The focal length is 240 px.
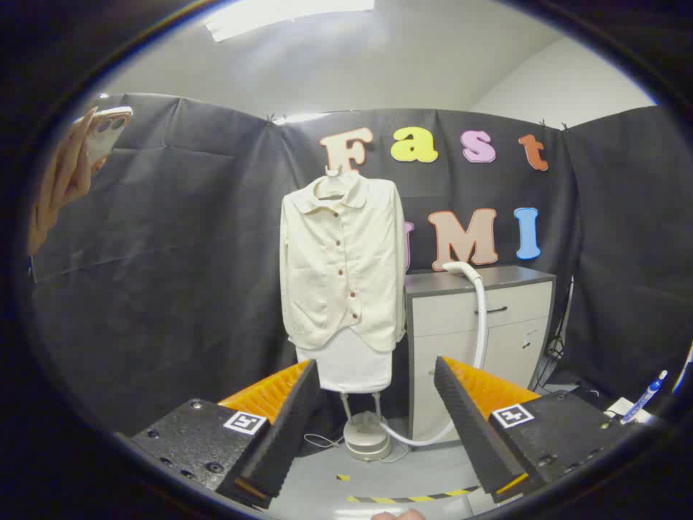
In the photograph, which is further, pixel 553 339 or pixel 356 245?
pixel 553 339

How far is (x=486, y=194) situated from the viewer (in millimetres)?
959

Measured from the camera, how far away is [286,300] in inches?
31.03

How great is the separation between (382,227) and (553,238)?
3.278 feet

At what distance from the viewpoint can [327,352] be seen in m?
0.727

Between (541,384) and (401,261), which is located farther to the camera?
(541,384)

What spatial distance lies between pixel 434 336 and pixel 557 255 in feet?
3.052

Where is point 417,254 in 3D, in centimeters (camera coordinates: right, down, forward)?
(32.6, -3.0, 105.5)

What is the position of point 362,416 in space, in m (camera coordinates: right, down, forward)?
(0.052, 0.946, 0.992)

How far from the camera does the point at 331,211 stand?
715 mm

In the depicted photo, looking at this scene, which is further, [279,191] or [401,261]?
[279,191]

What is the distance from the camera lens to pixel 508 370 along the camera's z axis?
0.624 m

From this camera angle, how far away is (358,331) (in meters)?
0.703

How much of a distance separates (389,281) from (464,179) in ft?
2.381

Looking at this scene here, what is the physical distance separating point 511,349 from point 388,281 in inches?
20.66

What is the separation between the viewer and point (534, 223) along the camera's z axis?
92.9 cm

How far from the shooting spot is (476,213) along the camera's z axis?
0.981 meters

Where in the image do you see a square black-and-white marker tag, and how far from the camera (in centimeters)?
[247,422], 6.4 centimeters
